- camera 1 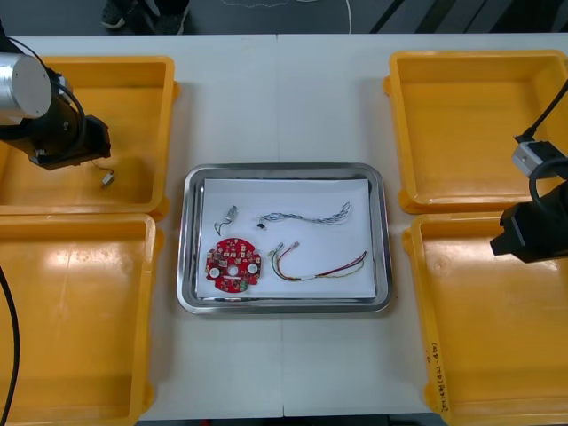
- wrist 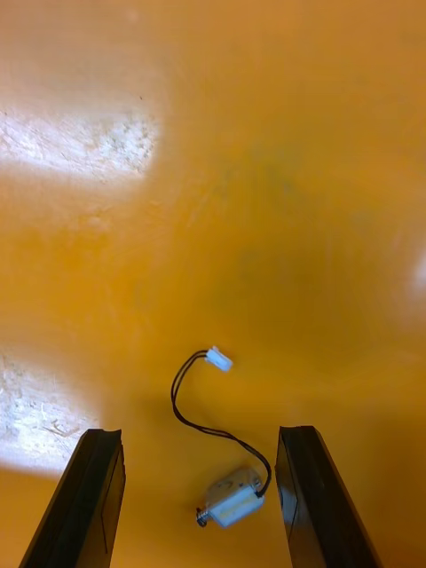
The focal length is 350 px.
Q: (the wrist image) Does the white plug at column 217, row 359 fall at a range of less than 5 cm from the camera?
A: no
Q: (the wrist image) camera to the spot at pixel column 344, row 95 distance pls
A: 10.8 cm
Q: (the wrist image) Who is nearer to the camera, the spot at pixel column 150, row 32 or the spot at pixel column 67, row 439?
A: the spot at pixel column 150, row 32
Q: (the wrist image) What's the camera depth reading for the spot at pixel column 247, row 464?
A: 13.4 cm
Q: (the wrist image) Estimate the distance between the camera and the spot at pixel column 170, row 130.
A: 10.9 cm
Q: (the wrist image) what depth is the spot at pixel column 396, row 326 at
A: 12.4 cm
